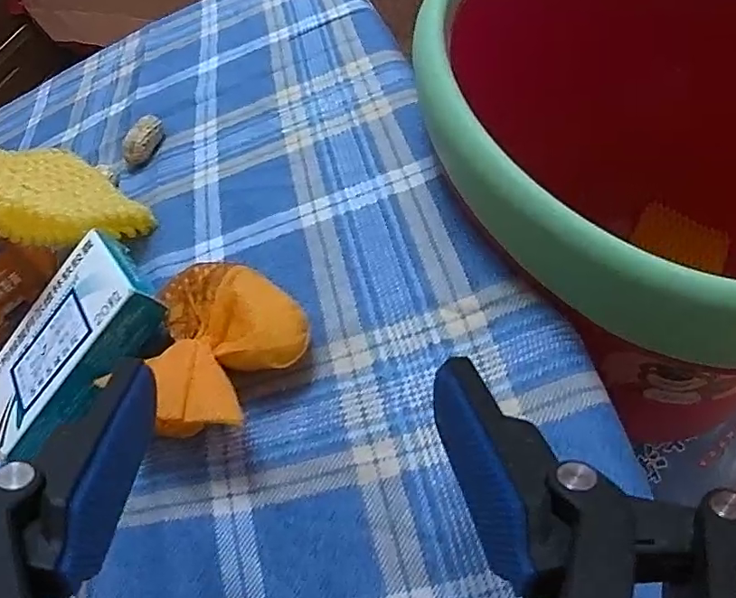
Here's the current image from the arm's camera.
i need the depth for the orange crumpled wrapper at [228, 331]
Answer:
About 17.6 centimetres.
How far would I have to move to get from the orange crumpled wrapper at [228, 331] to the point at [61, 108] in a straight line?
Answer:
About 28.5 centimetres.
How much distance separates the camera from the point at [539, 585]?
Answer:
About 7.1 centimetres.
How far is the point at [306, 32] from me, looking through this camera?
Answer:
About 29.6 centimetres.
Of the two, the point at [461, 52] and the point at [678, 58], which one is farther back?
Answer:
The point at [678, 58].
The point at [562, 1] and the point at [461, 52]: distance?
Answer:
About 9.7 centimetres.
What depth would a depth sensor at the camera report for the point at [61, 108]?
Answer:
About 34.4 centimetres.
